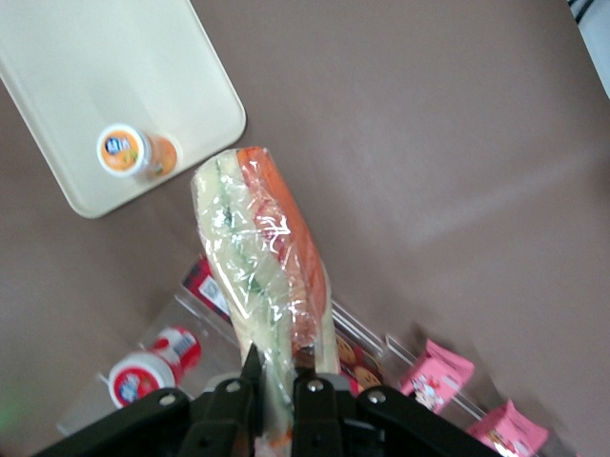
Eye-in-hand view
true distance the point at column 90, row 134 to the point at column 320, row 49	0.317 m
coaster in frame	No
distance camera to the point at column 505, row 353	0.455 m
